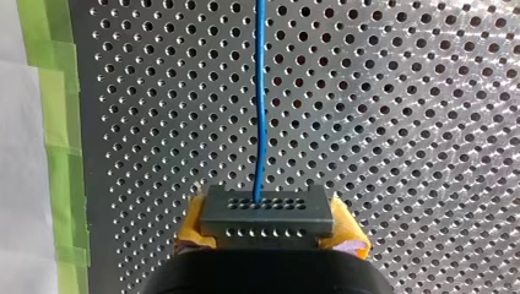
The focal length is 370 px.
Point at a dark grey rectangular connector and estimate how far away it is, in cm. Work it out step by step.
Position in the image: (282, 223)
Opposite edges: (201, 216), (331, 216)
Size in the image = 331 - 201 = 130 px
True size ~ 4.0 cm
Distance from the camera = focal length * true size / size in the image = 370 * 4.0 / 130 = 11.4 cm
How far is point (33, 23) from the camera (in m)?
0.345
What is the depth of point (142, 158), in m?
0.386
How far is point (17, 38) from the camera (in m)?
0.352
